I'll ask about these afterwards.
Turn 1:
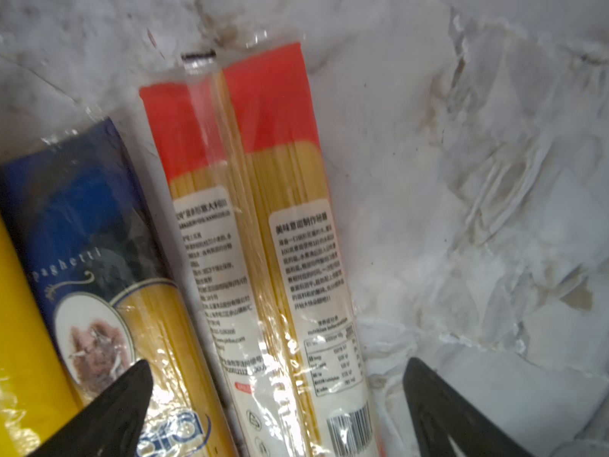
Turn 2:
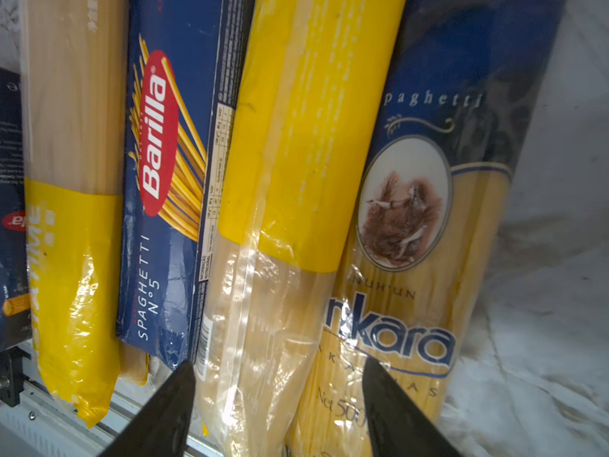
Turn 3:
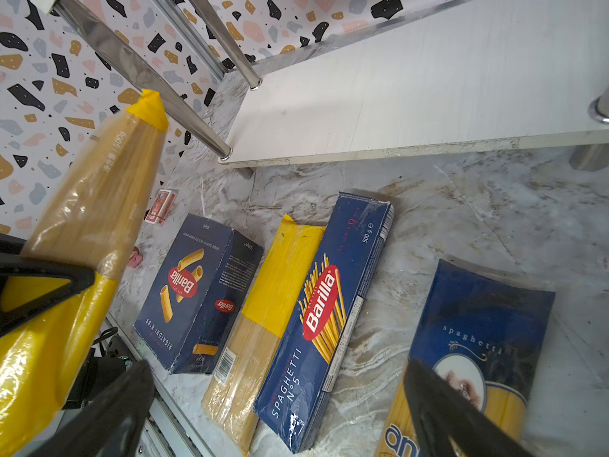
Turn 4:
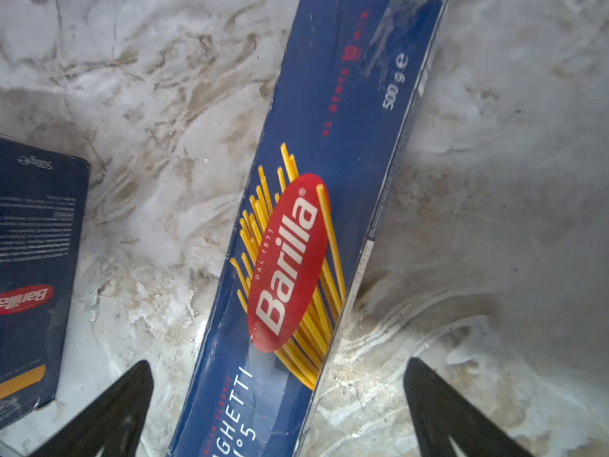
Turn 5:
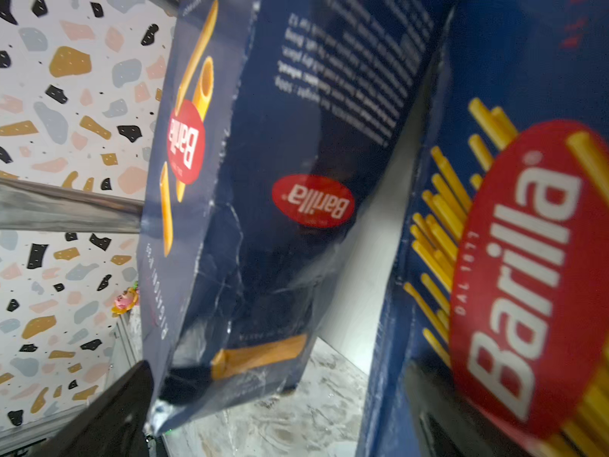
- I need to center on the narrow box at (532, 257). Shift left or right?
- right
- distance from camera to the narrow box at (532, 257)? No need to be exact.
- 0.07 meters
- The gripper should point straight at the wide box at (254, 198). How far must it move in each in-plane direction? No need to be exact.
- left: 0.01 meters; up: 0.06 meters
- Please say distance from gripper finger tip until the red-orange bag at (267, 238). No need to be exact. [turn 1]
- 0.06 meters
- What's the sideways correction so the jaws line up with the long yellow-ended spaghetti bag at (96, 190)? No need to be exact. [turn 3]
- left: 0.15 meters
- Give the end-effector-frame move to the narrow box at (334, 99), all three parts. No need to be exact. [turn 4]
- right: 0.02 meters; up: 0.08 meters; forward: 0.07 meters
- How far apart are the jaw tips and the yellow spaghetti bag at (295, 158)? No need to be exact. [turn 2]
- 0.08 meters
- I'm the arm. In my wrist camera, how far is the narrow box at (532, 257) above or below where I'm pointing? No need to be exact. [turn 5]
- up: 0.05 meters
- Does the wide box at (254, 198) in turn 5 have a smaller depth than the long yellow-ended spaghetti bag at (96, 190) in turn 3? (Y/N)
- Y
